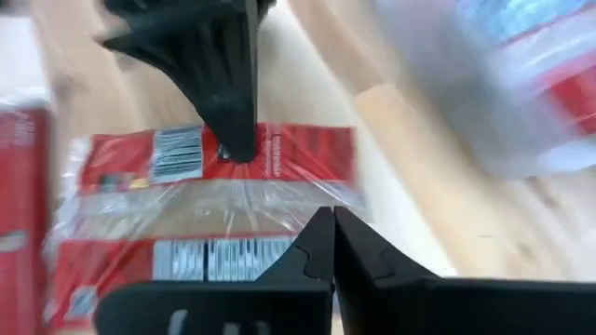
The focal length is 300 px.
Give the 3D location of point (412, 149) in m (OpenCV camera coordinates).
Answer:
(0.076, -0.013, 0.203)

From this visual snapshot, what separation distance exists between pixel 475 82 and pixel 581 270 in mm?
130

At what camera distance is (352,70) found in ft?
0.733

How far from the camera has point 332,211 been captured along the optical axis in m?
0.101

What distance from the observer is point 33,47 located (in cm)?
21.5

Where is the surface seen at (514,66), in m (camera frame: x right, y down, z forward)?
(0.119, -0.057, 0.166)

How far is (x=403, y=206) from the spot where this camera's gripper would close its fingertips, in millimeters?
96

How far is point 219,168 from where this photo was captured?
169 mm

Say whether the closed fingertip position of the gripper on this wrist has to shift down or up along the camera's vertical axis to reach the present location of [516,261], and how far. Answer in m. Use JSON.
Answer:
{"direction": "down", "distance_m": 0.037}

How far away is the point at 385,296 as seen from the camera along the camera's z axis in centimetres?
5.4

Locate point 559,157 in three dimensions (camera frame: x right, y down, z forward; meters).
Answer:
(0.130, -0.005, 0.150)

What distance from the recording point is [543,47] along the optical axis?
17.1cm

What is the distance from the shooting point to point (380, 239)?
7.8 centimetres

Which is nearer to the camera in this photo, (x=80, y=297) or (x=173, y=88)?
(x=80, y=297)

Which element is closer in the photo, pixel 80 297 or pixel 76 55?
pixel 80 297

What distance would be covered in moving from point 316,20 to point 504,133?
15.9cm

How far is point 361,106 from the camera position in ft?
0.697

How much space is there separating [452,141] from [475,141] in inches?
0.58

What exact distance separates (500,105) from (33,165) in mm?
268

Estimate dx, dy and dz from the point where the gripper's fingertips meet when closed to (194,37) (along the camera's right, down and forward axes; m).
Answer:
(-0.054, -0.072, 0.014)

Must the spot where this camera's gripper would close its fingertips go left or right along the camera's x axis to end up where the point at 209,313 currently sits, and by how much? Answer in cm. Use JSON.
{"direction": "left", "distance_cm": 2.1}

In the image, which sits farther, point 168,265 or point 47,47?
point 47,47

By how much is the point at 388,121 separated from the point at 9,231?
231 millimetres

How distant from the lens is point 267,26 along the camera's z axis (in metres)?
0.234

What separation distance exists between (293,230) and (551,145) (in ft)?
0.448
